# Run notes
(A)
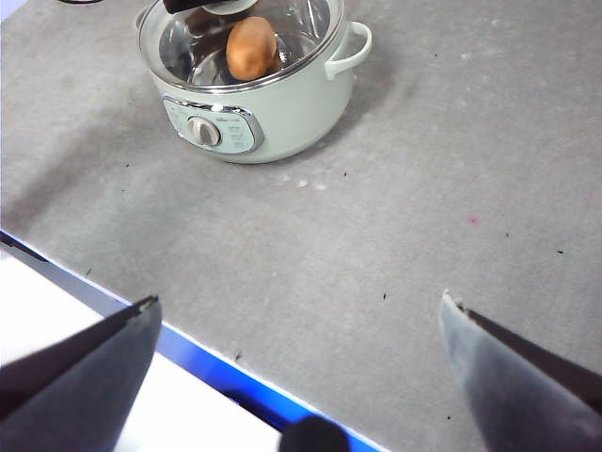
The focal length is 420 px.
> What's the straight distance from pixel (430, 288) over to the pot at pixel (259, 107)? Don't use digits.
Twenty-six centimetres.
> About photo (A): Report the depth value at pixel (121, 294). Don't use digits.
Forty-eight centimetres.
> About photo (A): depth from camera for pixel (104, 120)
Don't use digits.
Sixty-three centimetres.
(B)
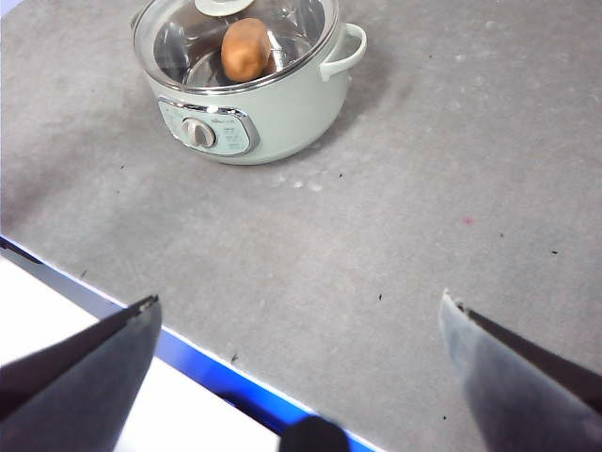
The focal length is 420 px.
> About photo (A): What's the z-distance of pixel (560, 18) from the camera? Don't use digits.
Sixty centimetres.
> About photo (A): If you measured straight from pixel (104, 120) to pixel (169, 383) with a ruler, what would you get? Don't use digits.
Forty-one centimetres.
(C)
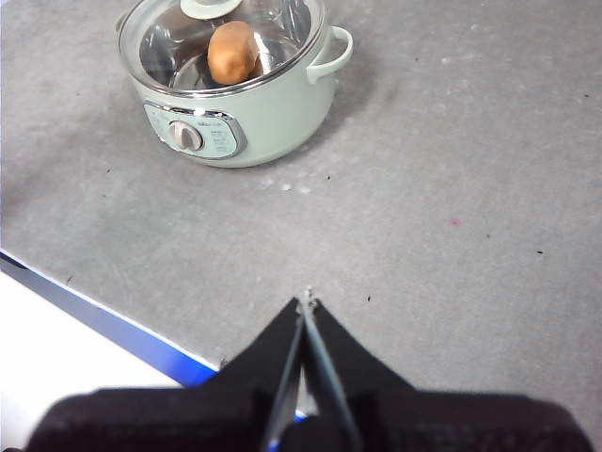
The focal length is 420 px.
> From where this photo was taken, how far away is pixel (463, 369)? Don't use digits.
Forty centimetres.
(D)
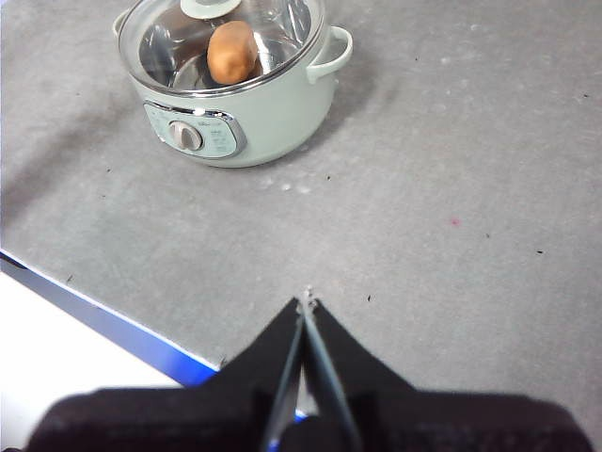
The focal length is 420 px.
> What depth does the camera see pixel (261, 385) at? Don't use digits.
Eight centimetres.
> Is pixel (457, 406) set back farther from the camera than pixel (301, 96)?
No.
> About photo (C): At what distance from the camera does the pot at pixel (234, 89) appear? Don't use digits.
Forty-three centimetres.
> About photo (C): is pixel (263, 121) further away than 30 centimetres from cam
Yes.
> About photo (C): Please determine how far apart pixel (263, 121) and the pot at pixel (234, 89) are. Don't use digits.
Five centimetres.
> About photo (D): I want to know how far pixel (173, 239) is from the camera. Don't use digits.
Fifty-one centimetres.
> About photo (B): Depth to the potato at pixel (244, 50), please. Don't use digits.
Fifty-one centimetres.
